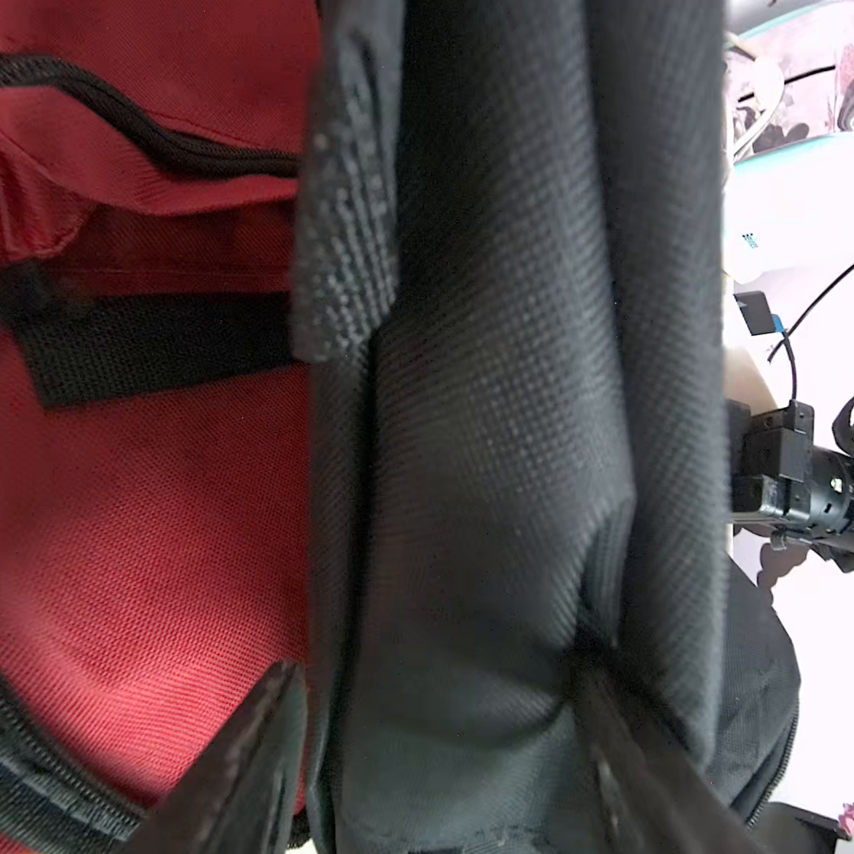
Q: fingertips to the backpack near <43, 483>, full move in tool frame pls
A: 8.9 cm to the left, 2.0 cm up, 3.4 cm forward
